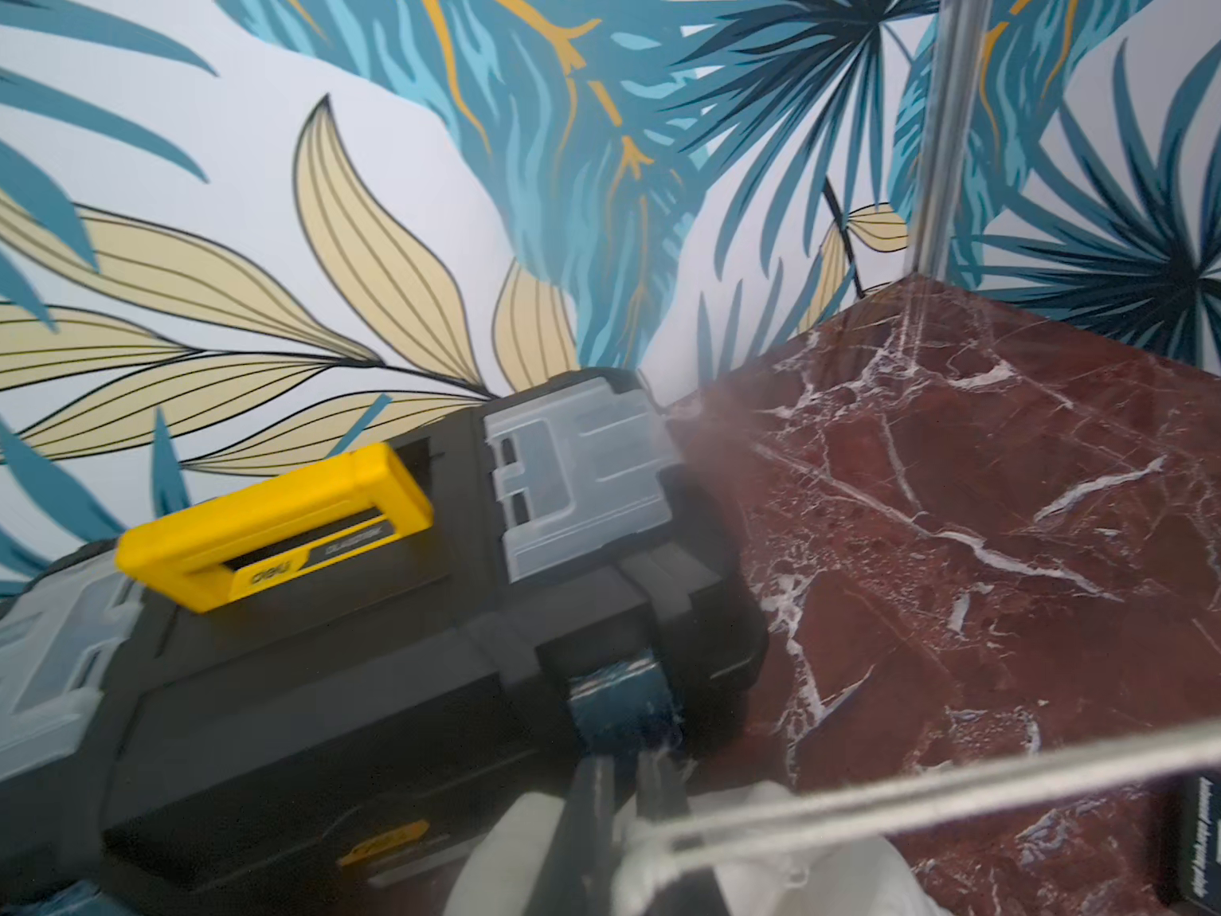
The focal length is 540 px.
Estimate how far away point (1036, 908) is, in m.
0.269
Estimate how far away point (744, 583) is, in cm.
26.2
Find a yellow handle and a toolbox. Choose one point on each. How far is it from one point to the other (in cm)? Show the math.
Yellow handle: pixel (178, 552), depth ≈ 23.8 cm
Toolbox: pixel (407, 648), depth ≈ 23.2 cm
Difference in the image plane ≈ 11.1 cm
Depth difference = 23.8 − 23.2 = 0.6 cm
Total distance = √(difference in the image plane² + depth difference²) = √(11.1² + 0.6²) = 11.1 cm
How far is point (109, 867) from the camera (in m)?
0.218
